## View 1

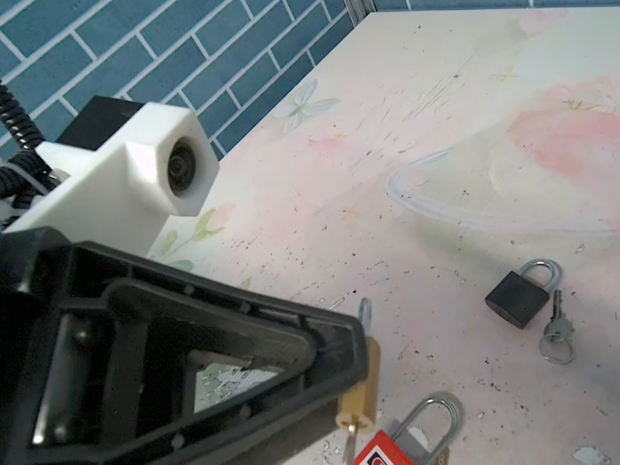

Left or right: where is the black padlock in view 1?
Right
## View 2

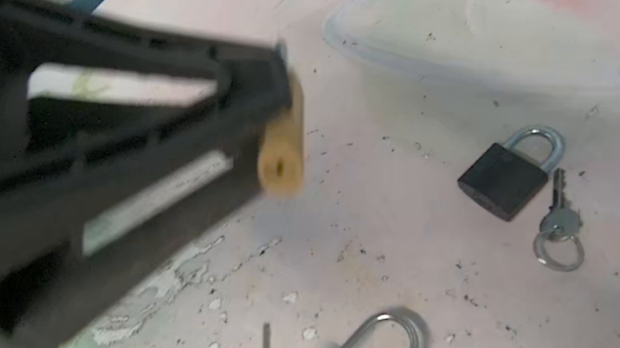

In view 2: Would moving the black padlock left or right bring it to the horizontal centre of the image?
Left
